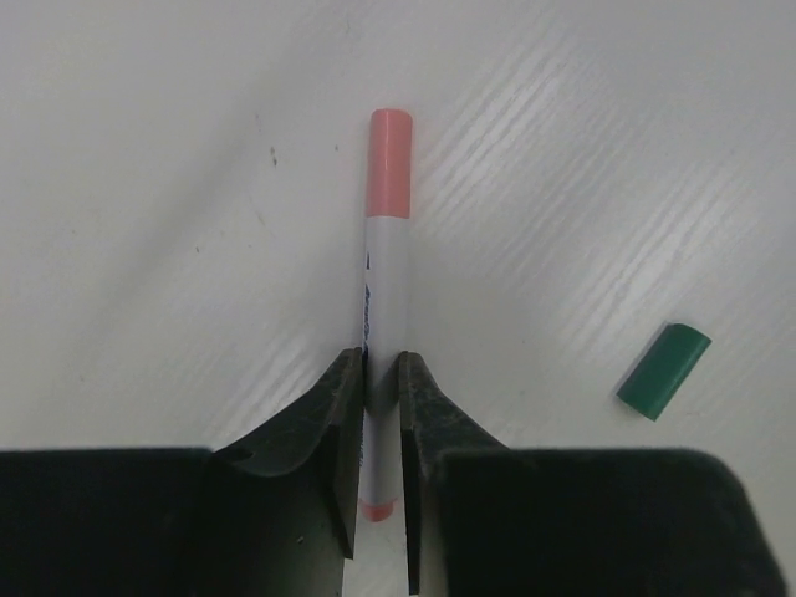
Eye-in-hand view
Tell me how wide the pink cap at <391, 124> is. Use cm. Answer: 1.2 cm
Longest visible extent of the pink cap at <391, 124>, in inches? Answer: 1.2 in
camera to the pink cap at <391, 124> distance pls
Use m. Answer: 0.135 m
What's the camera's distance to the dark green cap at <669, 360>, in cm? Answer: 14.5 cm
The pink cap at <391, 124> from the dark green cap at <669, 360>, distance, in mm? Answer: 107 mm
